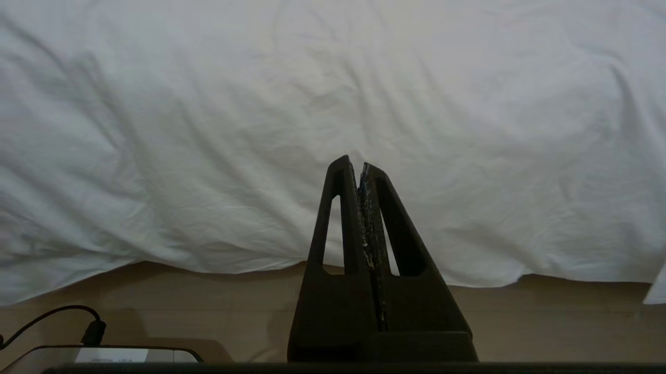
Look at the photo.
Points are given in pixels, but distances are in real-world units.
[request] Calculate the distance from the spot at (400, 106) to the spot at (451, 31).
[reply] 11.0 cm.
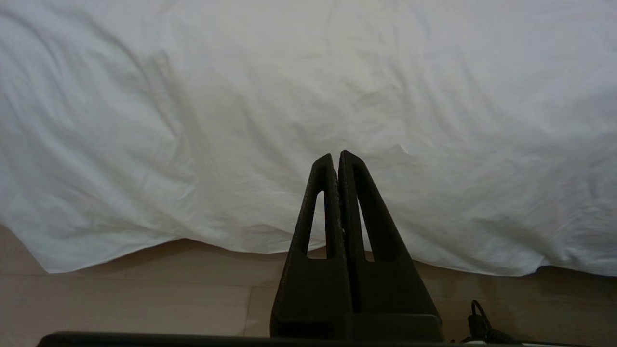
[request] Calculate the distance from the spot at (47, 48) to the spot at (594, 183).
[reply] 75.1 cm.
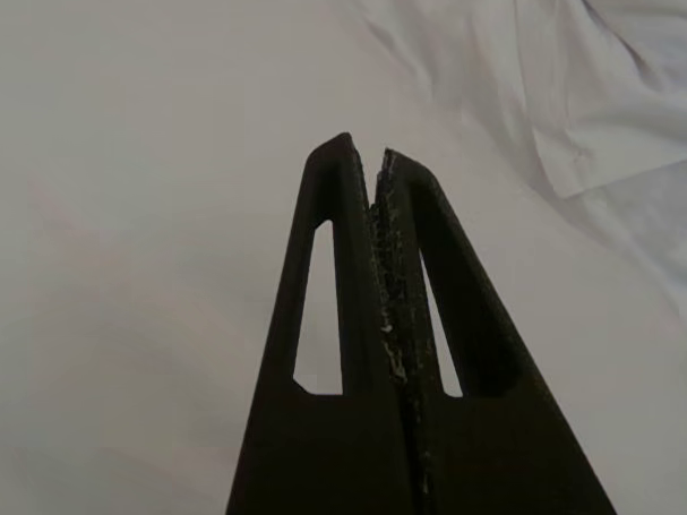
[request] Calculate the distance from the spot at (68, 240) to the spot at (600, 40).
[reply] 27.3 cm.
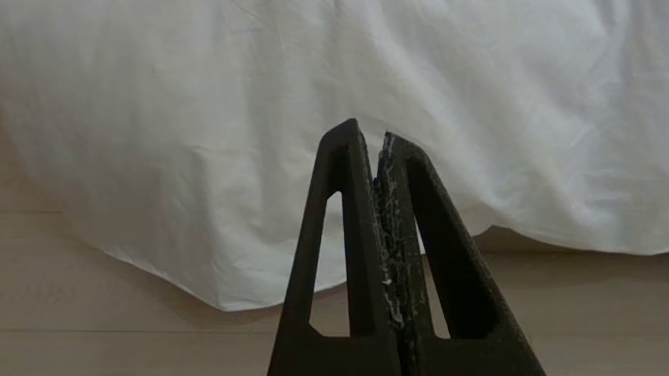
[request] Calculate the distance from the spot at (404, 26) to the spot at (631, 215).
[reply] 28.2 cm.
